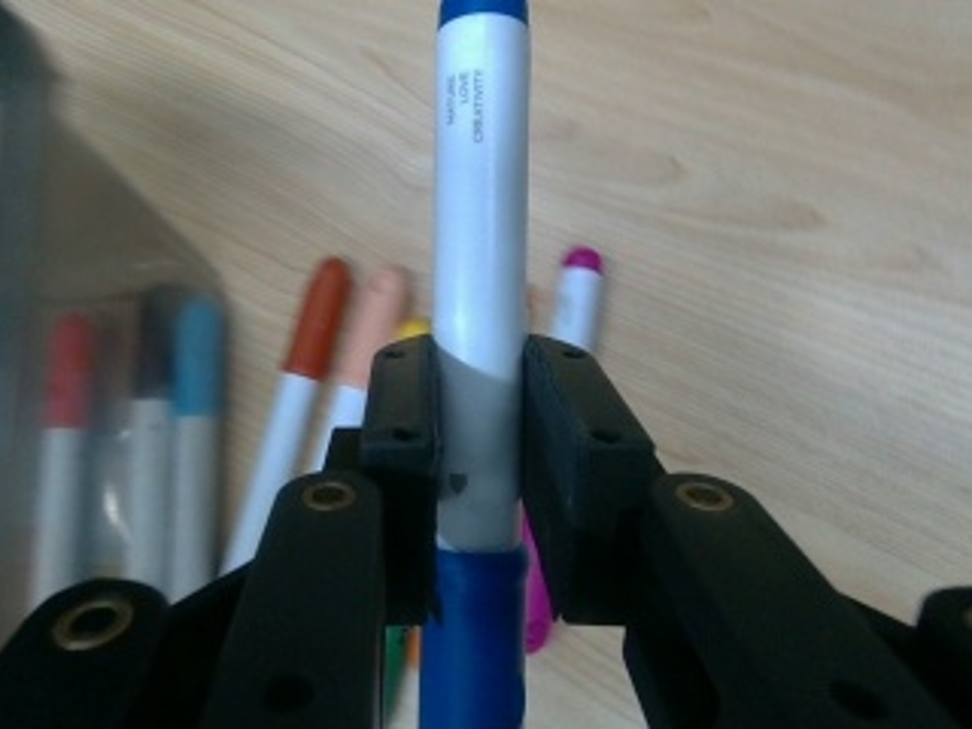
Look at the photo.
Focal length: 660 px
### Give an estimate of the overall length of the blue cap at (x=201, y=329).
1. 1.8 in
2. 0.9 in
1. 1.8 in

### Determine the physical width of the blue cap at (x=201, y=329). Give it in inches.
0.7 in

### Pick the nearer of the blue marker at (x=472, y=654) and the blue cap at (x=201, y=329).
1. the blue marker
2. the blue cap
1. the blue marker

